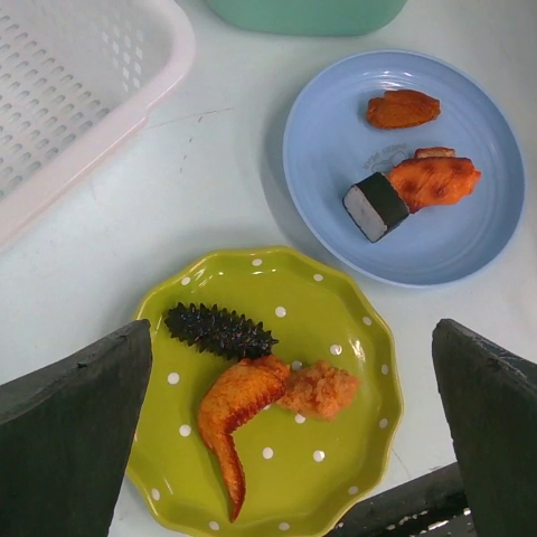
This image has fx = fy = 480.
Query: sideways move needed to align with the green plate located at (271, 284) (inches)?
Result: It's 0.6 inches left.
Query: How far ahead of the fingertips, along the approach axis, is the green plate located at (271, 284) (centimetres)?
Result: It's 13.3 centimetres.
